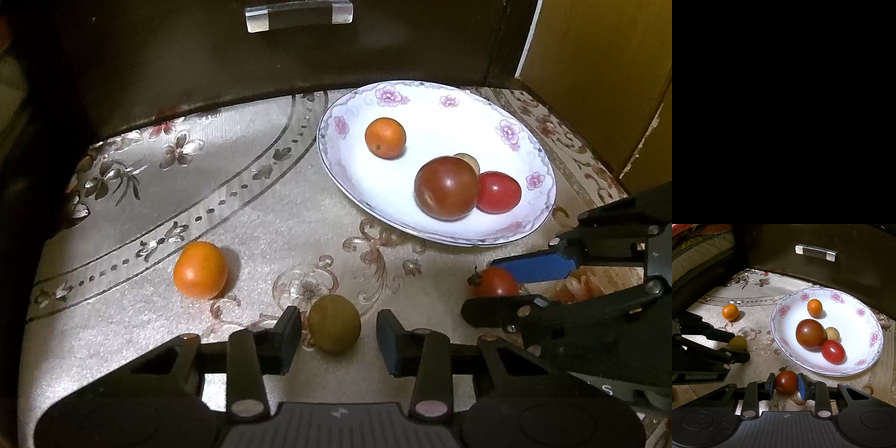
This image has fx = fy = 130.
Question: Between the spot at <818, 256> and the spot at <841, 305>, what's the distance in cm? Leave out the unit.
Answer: 11.5

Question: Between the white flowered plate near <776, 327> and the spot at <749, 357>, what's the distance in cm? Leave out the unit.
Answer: 5.8

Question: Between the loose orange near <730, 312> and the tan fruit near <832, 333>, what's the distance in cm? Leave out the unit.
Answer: 18.0

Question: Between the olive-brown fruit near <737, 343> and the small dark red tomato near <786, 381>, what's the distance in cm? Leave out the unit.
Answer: 9.7

